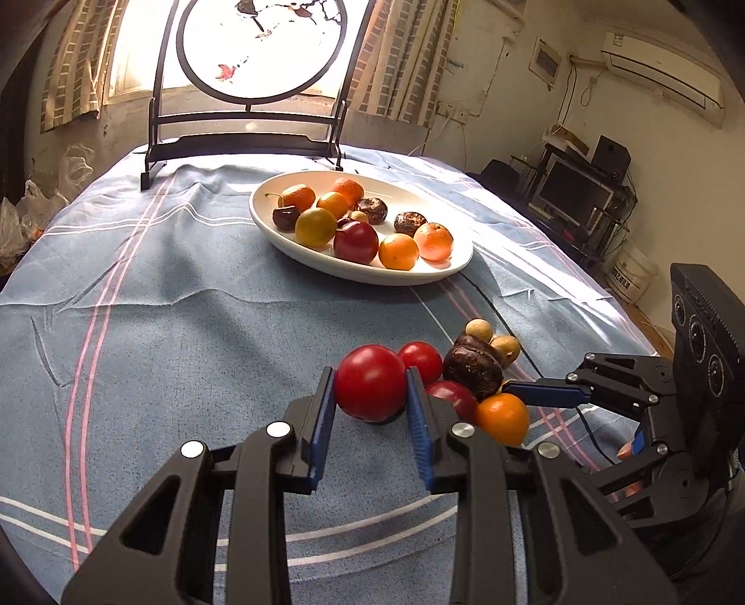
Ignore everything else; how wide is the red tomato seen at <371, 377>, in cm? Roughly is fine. About 3 cm
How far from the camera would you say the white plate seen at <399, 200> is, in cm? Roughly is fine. About 41 cm
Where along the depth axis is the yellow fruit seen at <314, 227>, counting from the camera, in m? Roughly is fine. About 0.26 m
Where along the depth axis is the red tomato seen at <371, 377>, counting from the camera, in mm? About 108 mm
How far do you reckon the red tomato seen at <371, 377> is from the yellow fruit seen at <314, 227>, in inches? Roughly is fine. About 7 in
